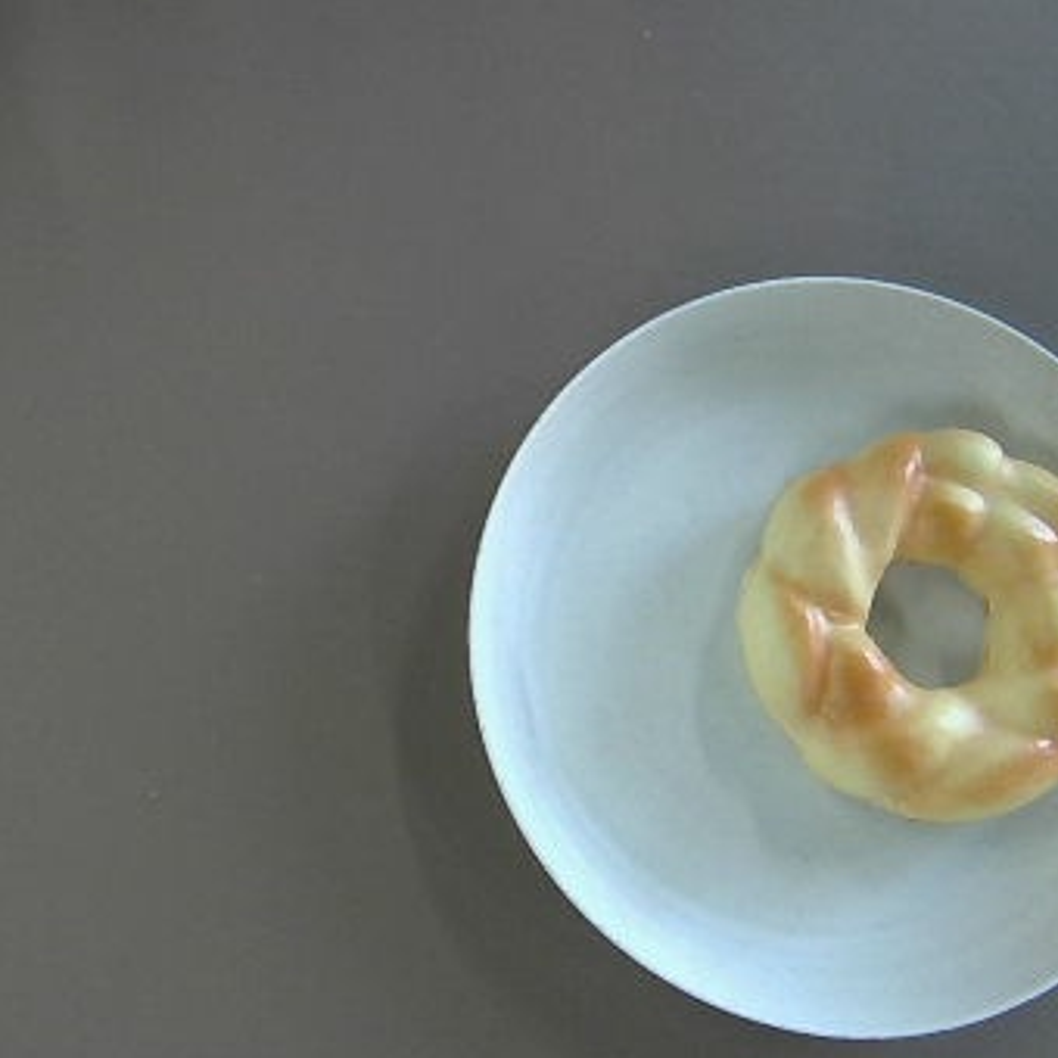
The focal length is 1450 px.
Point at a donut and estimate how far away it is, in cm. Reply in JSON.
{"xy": [975, 751], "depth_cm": 37.5}
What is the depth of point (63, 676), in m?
0.39
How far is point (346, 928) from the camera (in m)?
0.38
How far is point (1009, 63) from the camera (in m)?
0.43
